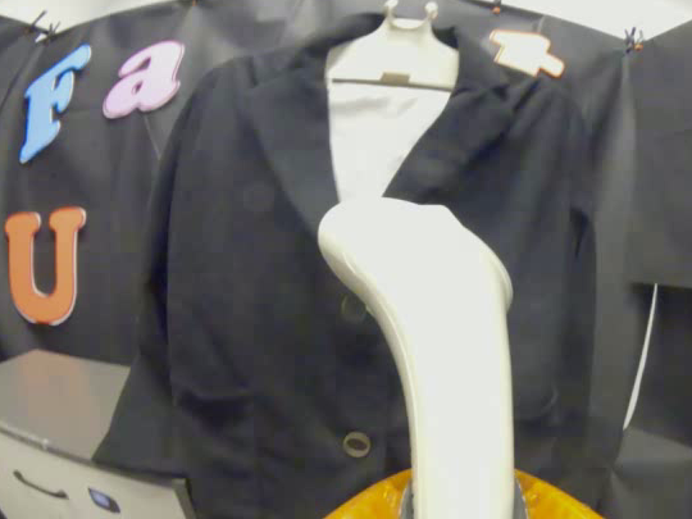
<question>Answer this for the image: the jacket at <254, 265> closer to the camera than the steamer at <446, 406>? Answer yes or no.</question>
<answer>No.</answer>
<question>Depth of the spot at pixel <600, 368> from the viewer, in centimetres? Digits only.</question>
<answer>75.6</answer>
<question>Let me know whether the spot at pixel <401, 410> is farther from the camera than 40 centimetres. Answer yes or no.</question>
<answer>No.</answer>
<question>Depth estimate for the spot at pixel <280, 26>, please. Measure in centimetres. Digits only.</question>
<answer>84.8</answer>
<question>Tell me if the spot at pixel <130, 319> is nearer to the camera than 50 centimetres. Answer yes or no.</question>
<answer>No.</answer>
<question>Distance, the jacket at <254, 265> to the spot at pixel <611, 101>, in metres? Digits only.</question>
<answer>0.990</answer>
